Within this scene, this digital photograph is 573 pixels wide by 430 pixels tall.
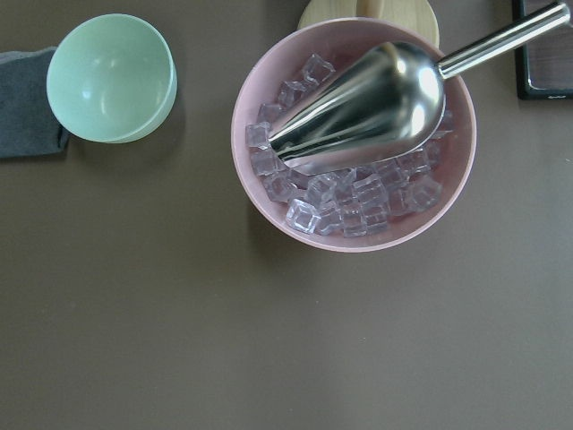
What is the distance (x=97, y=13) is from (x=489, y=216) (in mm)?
497

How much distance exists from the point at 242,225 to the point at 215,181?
0.057 metres

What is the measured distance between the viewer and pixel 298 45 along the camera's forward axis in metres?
0.358

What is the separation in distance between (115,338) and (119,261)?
81 millimetres

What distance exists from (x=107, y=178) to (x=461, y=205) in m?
0.379

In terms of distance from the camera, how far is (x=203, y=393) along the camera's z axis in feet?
1.375

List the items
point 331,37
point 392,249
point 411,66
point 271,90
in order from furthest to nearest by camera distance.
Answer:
point 392,249 > point 271,90 > point 331,37 > point 411,66

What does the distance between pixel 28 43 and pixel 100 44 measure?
129 mm

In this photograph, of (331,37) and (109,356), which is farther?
(109,356)

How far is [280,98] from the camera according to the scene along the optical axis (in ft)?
1.284

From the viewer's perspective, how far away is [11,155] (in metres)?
0.472

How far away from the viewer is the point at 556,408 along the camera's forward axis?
1.250ft

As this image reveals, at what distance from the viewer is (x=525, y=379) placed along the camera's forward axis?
388 millimetres

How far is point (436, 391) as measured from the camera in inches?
15.56

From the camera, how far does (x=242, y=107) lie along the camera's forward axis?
358mm

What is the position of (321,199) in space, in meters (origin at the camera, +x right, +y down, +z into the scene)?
(0.031, -0.013, 0.374)

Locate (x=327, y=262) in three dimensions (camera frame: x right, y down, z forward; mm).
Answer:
(40, 49, 423)

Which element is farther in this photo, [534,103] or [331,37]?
[534,103]

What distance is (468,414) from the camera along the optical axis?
0.389 meters

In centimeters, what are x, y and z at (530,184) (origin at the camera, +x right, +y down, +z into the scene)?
(24.1, -2.8, 41.1)

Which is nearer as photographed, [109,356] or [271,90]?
[271,90]

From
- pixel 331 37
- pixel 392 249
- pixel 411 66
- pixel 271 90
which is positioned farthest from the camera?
pixel 392 249

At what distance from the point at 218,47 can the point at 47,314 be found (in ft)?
1.145
